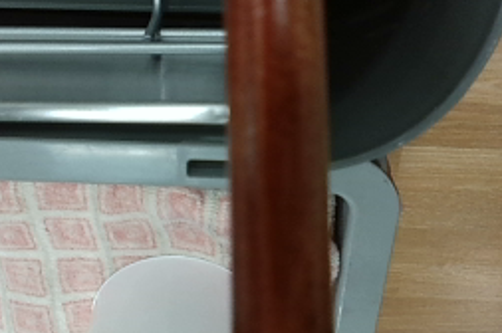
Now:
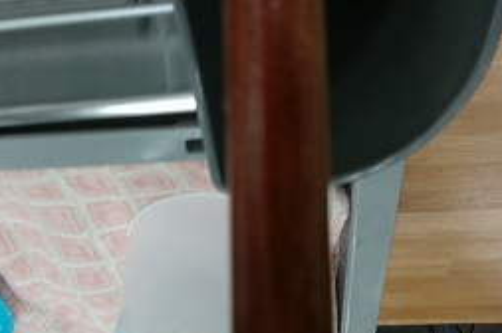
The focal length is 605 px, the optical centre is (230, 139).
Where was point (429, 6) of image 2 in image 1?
[439, 13]
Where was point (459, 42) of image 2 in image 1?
[473, 20]
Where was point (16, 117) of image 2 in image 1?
[24, 113]
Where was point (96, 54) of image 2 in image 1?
[109, 75]
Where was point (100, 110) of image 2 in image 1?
[110, 112]
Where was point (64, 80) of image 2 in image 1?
[76, 89]
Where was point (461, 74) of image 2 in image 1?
[476, 44]
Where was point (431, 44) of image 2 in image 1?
[443, 38]
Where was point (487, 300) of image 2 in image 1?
out of view
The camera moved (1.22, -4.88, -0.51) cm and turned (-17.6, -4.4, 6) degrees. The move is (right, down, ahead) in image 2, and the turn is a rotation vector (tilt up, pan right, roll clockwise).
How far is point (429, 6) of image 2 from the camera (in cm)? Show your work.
Match in image 1: (439, 13)
Lens distortion: small
Without the rotation = (439, 13) rotated by (17.6, 4.4, -6) degrees = (497, -238)
Parallax in y = -238 - 6 = -244 px
Pixels from centre = -238 - 139 = -377 px
Depth = (focal length * move down - pixels from centre * move ahead) / parallax = (605 * (-4.88) - (-377) * (-0.51)) / (-244) = (-2952.4 - 192.27) / (-244) = -3144.67 / (-244) = 12.9 cm
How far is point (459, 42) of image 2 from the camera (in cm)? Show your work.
Match in image 1: (473, 20)
Lens distortion: small
Without the rotation = (473, 20) rotated by (17.6, 4.4, -6) degrees = (538, -235)
Parallax in y = -235 - 42 = -277 px
Pixels from centre = -235 - 139 = -374 px
Depth = (focal length * move down - pixels from centre * move ahead) / parallax = (605 * (-4.88) - (-374) * (-0.51)) / (-277) = (-2952.4 - 190.74) / (-277) = -3143.14 / (-277) = 11.3 cm
